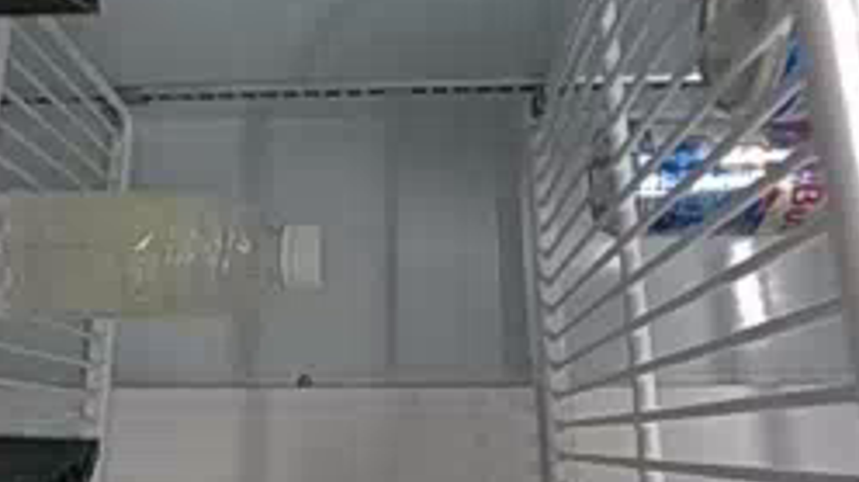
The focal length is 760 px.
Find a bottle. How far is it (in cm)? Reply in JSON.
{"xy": [140, 251], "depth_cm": 32.2}
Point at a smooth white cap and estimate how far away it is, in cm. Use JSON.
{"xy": [299, 234], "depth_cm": 33.6}
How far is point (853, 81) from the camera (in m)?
0.141
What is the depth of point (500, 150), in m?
0.521
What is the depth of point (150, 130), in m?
0.529
